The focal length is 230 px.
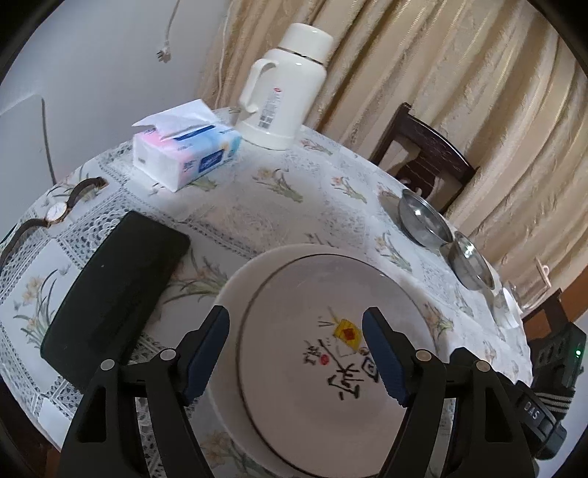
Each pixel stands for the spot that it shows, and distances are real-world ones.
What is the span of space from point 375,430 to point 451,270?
0.399 meters

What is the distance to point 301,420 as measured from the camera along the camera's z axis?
0.383 ft

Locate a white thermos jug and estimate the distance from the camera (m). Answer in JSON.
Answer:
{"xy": [282, 88], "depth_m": 0.298}

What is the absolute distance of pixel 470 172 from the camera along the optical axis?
62.7cm

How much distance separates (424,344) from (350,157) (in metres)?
0.464

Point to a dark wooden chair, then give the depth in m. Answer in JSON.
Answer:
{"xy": [423, 154], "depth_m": 0.693}

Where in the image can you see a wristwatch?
[57, 213]

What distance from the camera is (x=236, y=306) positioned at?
131mm

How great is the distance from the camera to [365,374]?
0.157m

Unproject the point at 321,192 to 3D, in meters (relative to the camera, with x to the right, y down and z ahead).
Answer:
(0.042, -0.089, 0.350)

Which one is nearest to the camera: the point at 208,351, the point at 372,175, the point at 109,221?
the point at 208,351

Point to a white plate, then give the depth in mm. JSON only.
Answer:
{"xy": [312, 286], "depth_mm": 179}

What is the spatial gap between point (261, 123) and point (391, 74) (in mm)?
602

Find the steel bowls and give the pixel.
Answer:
(423, 221)

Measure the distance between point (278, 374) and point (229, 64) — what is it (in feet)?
3.323

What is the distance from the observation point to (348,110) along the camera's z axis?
0.652 meters

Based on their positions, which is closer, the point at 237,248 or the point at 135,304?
the point at 135,304

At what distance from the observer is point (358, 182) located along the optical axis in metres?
0.444

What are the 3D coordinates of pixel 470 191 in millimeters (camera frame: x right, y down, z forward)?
(632, -209, 614)

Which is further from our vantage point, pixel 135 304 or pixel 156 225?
pixel 156 225

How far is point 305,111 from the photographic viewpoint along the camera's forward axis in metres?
0.358

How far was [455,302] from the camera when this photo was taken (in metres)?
0.326

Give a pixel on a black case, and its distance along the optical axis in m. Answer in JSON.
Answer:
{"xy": [113, 290], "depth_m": 0.130}
